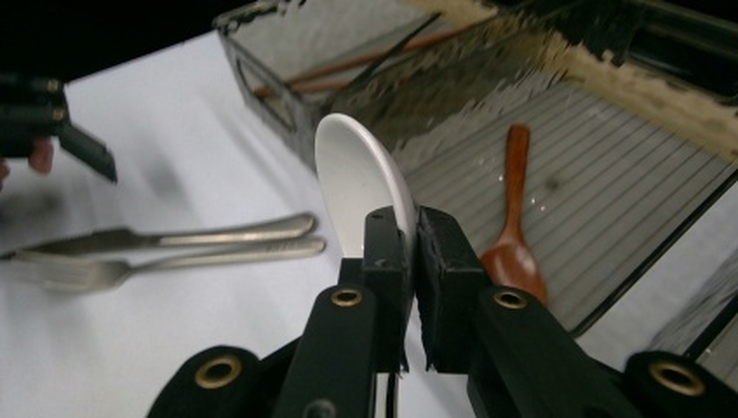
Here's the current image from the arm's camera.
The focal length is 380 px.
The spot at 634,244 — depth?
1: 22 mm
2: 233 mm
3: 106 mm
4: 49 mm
2
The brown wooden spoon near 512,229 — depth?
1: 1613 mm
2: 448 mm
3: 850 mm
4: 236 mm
4
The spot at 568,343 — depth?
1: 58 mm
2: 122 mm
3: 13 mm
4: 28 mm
1
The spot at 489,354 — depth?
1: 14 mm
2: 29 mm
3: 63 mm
3
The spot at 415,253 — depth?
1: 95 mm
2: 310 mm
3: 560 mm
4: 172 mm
1
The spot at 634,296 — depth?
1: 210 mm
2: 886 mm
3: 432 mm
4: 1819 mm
1
